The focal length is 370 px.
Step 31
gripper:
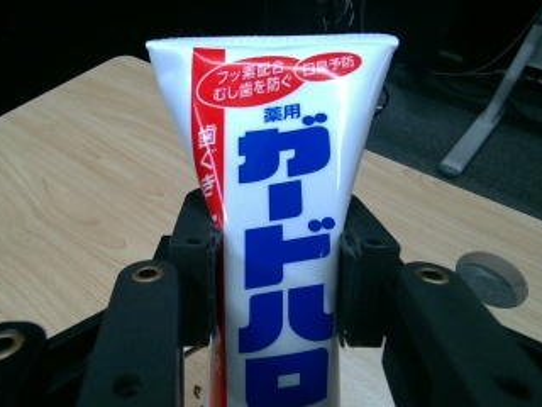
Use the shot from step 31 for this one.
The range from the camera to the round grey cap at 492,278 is 314 millimetres.
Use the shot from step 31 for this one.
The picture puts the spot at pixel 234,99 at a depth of 80 millimetres.
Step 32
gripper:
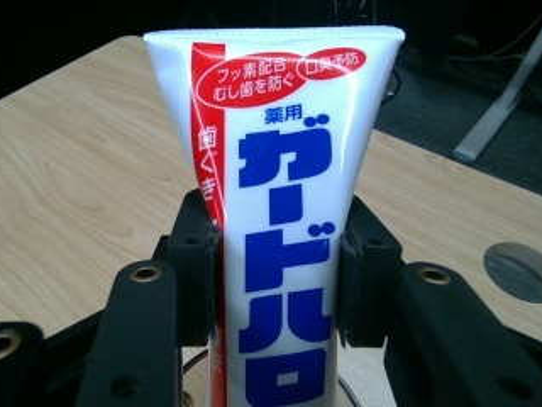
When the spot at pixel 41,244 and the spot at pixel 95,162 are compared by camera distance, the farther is the spot at pixel 95,162.
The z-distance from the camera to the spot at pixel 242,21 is 1462 millimetres.
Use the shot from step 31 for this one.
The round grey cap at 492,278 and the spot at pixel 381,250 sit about 289 millimetres from each other.
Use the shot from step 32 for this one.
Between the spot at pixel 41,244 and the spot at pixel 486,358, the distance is 322 millimetres.
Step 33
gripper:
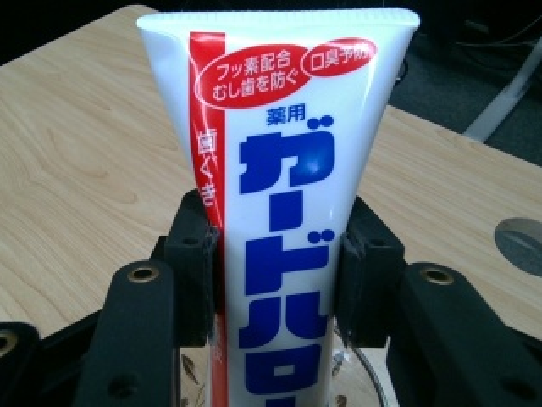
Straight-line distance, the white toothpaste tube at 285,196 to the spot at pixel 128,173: 264 millimetres.
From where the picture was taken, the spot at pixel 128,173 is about 309 millimetres away.
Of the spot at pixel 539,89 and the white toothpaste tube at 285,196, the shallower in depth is the white toothpaste tube at 285,196.
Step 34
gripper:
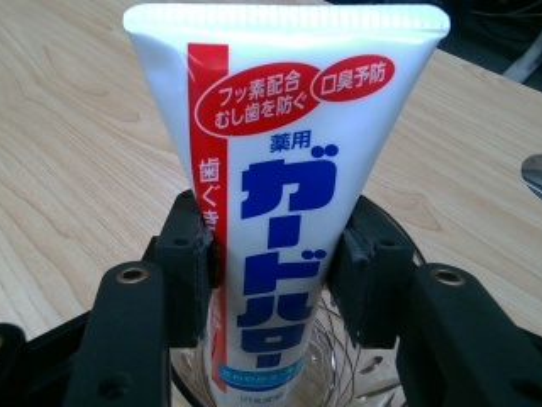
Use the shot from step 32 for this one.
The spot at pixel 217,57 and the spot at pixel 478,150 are 1420 millimetres apart.
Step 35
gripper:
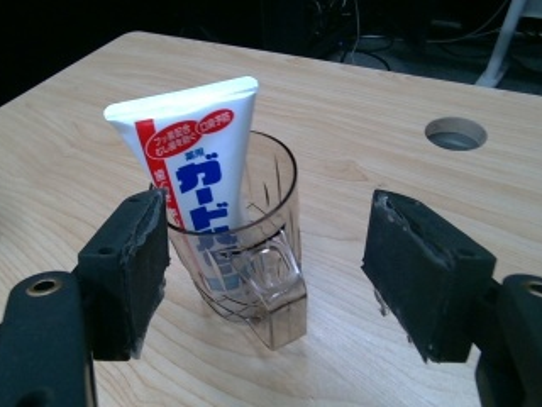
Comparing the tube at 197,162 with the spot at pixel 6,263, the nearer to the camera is the tube at 197,162.
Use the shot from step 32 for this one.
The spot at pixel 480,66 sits 1655 millimetres from the camera.
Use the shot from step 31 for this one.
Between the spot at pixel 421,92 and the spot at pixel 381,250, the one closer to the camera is the spot at pixel 381,250.
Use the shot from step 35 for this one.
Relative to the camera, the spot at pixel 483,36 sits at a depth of 1692 millimetres.
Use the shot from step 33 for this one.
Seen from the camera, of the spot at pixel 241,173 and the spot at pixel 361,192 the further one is the spot at pixel 361,192.
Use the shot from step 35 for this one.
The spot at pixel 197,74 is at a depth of 482 millimetres.
